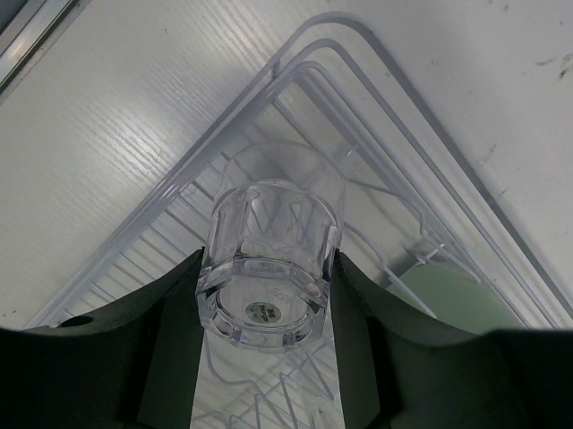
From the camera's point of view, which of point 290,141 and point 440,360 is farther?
point 290,141

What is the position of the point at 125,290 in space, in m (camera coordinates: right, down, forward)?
(-0.125, 0.058, 0.274)

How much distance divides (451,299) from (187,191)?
0.803 ft

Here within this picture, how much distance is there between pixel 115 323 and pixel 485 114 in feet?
0.931

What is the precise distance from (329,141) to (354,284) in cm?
16.6

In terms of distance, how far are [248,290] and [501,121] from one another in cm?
24.8

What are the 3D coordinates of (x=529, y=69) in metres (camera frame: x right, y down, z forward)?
(0.179, -0.108, 0.254)

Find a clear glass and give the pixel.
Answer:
(269, 232)

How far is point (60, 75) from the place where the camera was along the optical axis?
217mm

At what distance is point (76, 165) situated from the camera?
237 millimetres

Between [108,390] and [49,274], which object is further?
[49,274]

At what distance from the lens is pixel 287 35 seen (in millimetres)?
225

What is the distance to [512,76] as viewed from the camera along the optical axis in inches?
10.01

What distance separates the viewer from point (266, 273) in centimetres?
12.4

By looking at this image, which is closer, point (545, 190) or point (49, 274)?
point (49, 274)

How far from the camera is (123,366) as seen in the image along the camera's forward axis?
0.067 metres

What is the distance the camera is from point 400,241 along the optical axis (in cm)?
29.2

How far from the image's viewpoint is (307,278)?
0.129m
